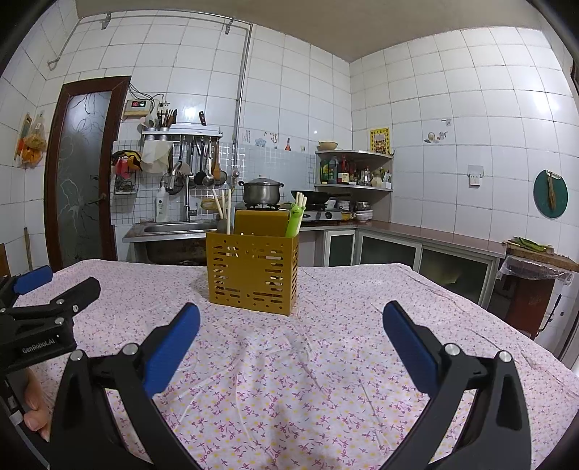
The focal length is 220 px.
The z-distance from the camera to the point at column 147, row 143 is 1.116 m.
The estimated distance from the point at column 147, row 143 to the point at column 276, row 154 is 1.067 m.
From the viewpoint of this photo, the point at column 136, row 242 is 0.877 m away.
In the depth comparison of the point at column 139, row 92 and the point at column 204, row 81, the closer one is the point at column 139, row 92.
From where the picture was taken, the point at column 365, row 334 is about 0.293 m away.
